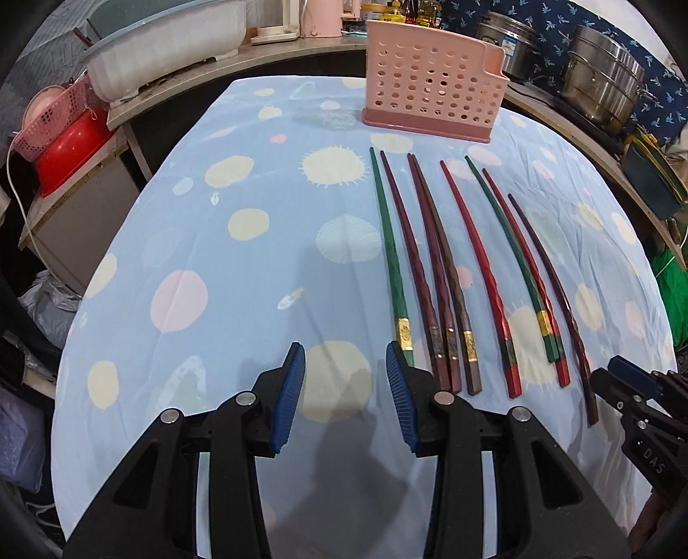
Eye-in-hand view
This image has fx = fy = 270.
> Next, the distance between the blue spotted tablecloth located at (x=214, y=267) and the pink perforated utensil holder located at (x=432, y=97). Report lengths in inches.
12.0 in
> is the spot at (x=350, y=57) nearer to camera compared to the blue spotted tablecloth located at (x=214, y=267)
nope
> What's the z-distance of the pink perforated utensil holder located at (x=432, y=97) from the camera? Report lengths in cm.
25.6 cm
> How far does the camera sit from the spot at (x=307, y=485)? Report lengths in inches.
4.1 in
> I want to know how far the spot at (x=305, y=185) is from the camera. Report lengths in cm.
22.5 cm
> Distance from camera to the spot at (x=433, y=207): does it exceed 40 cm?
nope
